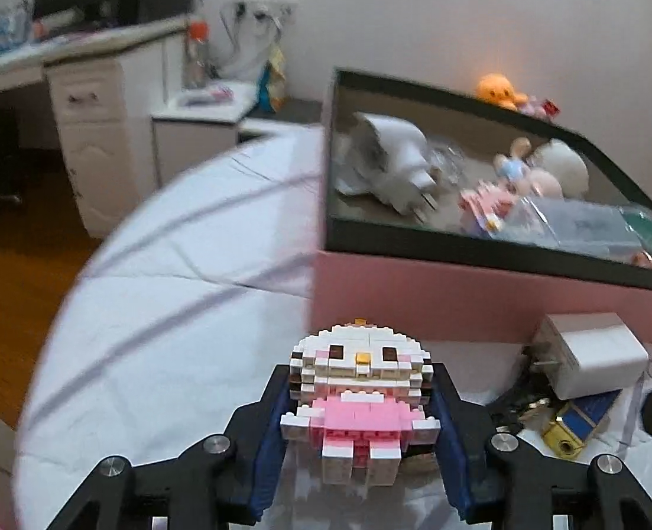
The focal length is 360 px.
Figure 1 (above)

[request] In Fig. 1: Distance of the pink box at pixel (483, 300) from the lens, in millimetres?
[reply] 142mm
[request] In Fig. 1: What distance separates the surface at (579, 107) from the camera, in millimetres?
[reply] 1126mm
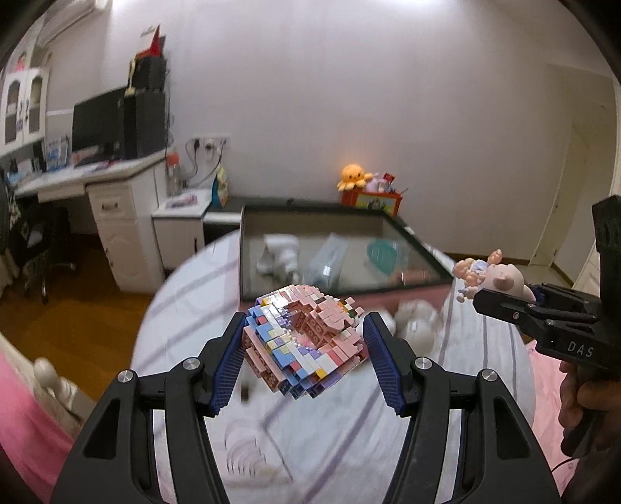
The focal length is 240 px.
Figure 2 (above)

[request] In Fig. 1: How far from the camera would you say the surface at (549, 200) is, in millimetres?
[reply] 147mm
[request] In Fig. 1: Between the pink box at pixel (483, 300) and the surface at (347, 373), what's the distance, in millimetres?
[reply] 74mm
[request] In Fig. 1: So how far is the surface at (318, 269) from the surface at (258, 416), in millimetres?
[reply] 61mm
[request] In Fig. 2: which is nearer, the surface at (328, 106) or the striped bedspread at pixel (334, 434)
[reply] the striped bedspread at pixel (334, 434)
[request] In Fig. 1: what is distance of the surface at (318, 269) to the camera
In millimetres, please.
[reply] 132mm
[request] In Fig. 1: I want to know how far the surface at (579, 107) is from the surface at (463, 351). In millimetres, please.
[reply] 1535mm
